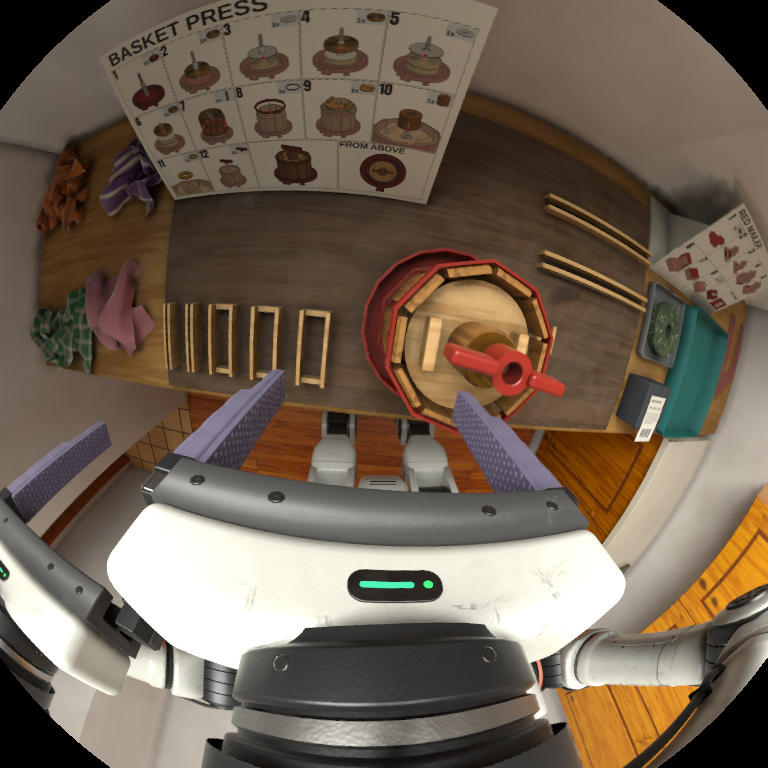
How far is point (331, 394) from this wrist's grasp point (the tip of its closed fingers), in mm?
256

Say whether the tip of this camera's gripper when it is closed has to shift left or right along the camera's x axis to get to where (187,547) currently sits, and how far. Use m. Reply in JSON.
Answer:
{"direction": "left", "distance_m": 0.032}

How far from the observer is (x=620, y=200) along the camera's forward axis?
34.8 cm

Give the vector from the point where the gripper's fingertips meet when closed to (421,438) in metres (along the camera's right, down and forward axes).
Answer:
(0.122, 0.155, 0.630)

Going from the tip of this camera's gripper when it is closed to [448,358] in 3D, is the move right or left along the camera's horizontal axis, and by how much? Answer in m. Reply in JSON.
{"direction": "right", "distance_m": 0.053}

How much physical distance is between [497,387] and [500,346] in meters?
0.03

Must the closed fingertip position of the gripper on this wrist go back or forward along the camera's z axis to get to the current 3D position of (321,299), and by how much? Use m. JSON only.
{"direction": "forward", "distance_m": 0.194}

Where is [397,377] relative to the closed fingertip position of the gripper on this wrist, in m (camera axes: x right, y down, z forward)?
(0.022, -0.015, 0.056)

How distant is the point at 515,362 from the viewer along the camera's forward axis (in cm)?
19.0

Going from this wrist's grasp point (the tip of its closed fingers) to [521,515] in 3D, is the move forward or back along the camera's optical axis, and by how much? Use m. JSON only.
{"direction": "back", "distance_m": 0.138}

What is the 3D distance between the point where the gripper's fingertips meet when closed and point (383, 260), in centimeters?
26.1

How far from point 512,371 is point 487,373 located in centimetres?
3.8

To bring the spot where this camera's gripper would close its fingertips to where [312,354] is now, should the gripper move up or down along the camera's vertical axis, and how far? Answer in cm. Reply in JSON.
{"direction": "up", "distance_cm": 5.4}

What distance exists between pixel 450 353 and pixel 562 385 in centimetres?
9.8

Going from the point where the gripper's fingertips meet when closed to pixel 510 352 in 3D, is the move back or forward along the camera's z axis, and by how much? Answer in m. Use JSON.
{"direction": "back", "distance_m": 0.021}

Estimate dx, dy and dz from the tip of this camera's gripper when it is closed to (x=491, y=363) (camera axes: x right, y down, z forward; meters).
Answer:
(0.082, -0.022, -0.025)

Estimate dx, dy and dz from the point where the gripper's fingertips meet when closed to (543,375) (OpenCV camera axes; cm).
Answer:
(13.4, -1.5, -1.0)

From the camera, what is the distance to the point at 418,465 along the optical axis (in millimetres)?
738

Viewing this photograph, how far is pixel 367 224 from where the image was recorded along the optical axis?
36.8 centimetres

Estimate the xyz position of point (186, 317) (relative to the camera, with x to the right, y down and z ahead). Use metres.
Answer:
(-0.311, -0.105, 0.365)
